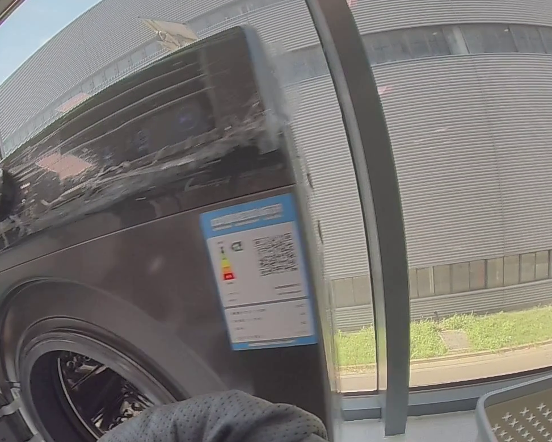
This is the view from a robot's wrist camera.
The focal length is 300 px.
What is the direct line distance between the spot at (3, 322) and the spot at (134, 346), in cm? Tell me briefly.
The straight-line distance between the spot at (3, 322) and the spot at (134, 346) is 23.1 centimetres.

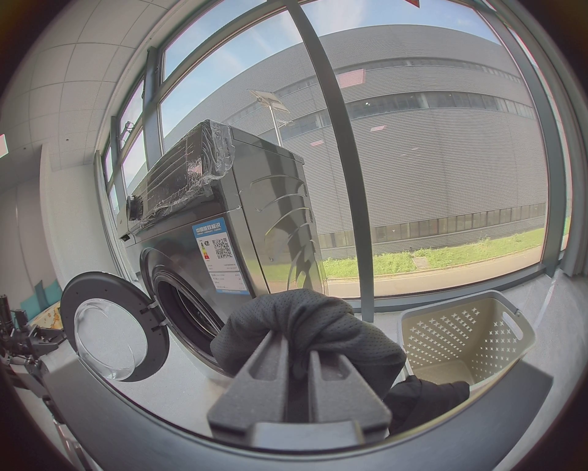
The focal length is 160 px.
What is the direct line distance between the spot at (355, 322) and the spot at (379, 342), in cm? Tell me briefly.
The straight-line distance between the spot at (355, 322) and the spot at (379, 342) is 1.7 centimetres.

